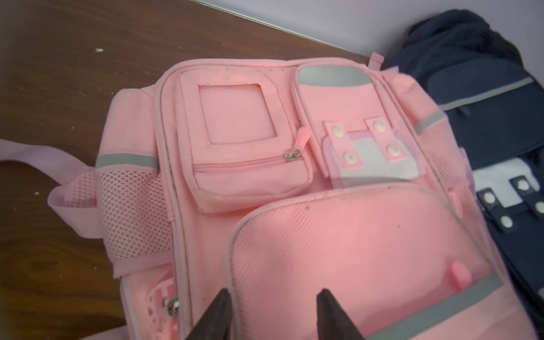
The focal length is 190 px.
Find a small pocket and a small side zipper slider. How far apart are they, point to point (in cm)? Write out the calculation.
Small pocket: at (242, 171), depth ≈ 16.6 cm
Small side zipper slider: at (291, 156), depth ≈ 18.3 cm
Offset across the image ≈ 4.7 cm
Depth offset = 18.3 − 16.6 = 1.7 cm
Total distance = √(offset across the image² + depth offset²) = √(4.7² + 1.7²) = 5.0 cm
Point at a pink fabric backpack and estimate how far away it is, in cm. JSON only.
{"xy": [278, 180], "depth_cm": 17.0}
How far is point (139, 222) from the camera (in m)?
0.145
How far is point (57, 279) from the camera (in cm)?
16.0
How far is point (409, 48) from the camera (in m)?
0.326
